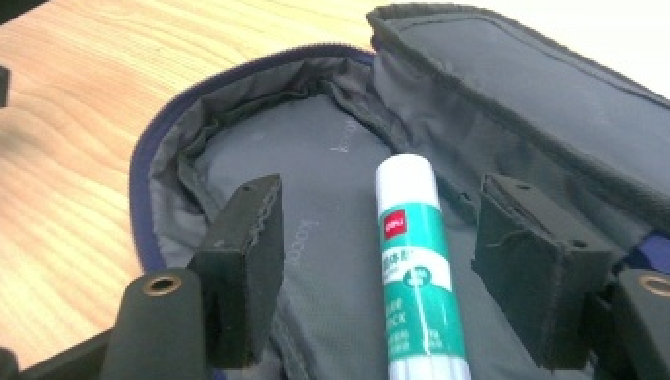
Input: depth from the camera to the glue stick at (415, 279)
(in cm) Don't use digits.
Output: Fourteen centimetres.
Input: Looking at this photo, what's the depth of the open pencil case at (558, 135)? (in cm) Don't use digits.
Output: Fifteen centimetres.
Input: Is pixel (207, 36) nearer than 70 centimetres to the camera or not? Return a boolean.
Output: True
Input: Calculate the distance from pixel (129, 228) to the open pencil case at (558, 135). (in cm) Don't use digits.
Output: Twenty centimetres.
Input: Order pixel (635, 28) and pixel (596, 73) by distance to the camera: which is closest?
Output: Pixel (596, 73).
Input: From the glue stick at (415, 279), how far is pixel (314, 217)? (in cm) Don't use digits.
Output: Six centimetres.
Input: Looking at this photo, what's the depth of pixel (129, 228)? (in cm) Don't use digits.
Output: Twenty-one centimetres.
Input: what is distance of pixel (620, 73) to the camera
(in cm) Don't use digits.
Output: Twenty-two centimetres.
